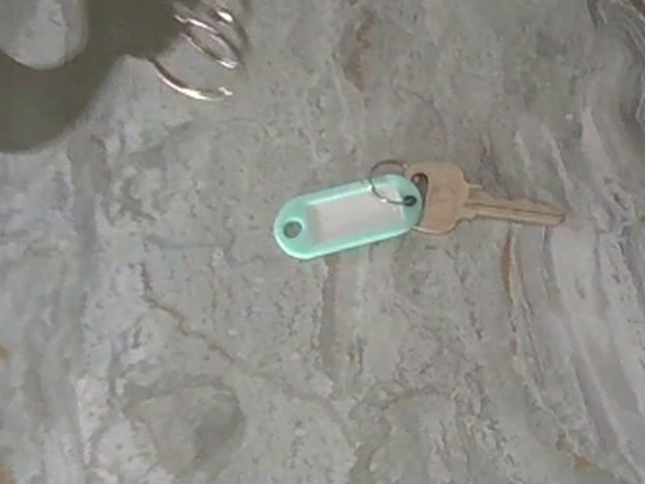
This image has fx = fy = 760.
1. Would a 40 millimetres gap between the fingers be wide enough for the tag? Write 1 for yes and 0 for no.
1
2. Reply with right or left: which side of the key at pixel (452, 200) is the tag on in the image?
left
